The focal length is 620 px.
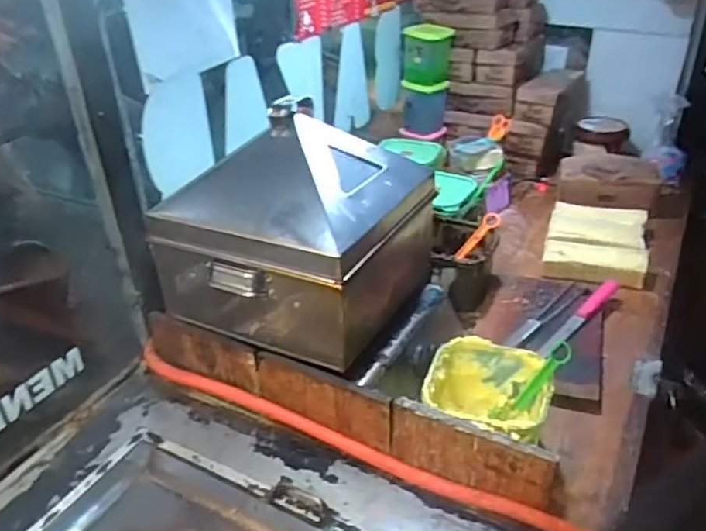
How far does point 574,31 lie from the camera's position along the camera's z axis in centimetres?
157.2

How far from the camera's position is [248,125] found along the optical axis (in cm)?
106.5

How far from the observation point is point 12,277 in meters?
1.921

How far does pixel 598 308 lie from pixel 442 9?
2.679ft

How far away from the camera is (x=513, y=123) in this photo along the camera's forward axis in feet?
4.791

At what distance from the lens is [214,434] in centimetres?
86.3

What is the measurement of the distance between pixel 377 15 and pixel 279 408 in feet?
3.110

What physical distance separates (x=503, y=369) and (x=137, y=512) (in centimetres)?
50.7

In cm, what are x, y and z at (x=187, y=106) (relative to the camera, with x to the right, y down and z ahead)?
(-27.5, -26.4, 102.5)

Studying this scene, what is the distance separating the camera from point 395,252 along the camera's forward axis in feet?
3.614

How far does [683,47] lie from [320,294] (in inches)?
48.16

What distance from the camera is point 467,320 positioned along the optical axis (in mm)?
1070

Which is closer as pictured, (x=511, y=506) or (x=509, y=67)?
(x=511, y=506)

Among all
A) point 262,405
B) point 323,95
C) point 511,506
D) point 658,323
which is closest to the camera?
point 511,506

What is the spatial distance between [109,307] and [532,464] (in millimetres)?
1720

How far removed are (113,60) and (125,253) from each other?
0.880 ft

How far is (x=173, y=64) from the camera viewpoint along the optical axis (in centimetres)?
99.7

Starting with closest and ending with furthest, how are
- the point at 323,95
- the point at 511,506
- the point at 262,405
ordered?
1. the point at 511,506
2. the point at 262,405
3. the point at 323,95

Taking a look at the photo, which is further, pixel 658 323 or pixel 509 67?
pixel 509 67

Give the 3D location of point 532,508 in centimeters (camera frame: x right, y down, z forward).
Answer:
(20.0, 26.9, 69.1)

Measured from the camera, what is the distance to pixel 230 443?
0.845m

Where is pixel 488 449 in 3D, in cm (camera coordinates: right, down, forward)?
(15.1, 20.5, 69.3)

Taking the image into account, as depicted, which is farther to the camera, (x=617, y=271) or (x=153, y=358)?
(x=617, y=271)
